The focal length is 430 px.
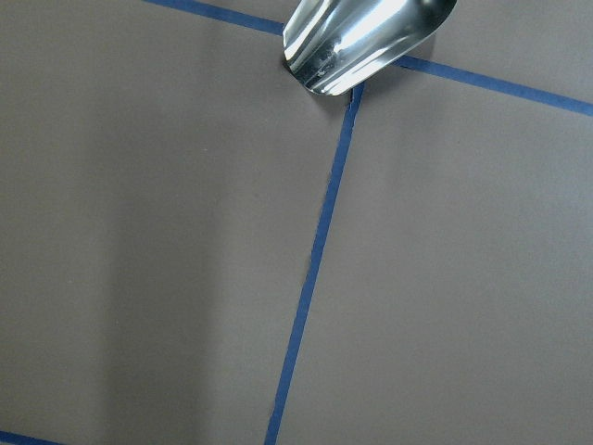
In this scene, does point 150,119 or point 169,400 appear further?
point 169,400

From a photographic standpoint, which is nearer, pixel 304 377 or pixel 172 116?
pixel 172 116

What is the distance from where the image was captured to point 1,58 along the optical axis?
34.9 centimetres

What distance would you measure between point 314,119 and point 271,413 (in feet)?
0.861

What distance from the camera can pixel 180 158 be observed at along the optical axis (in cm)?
36.2

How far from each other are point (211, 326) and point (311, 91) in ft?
0.723

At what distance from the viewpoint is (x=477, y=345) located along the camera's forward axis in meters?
0.386

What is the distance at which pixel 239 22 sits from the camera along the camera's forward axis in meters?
0.353

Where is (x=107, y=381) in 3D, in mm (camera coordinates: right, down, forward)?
(-167, 141, 377)

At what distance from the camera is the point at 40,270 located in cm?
36.6

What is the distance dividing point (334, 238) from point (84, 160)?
221mm

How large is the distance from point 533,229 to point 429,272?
0.099m

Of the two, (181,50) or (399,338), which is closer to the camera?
(181,50)

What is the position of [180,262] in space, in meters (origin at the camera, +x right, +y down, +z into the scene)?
(-0.101, 0.036, 0.370)

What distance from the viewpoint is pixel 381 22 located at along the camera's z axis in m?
0.332

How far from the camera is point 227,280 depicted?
0.373m

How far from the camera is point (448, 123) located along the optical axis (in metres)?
0.366

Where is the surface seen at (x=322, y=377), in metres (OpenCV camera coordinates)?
(0.023, 0.140, 0.384)

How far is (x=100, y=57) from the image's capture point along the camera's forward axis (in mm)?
352

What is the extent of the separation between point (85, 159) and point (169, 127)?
0.246 ft

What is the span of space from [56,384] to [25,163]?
0.634ft
